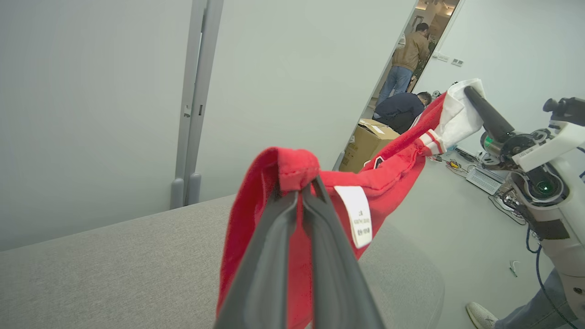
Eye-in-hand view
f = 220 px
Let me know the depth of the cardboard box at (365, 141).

128.4 centimeters

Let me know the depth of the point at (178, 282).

33.2 centimeters

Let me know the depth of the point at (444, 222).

145.3 centimeters

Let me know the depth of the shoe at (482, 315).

81.3 centimeters

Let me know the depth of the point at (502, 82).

248.1 centimeters

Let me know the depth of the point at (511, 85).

243.7 centimeters

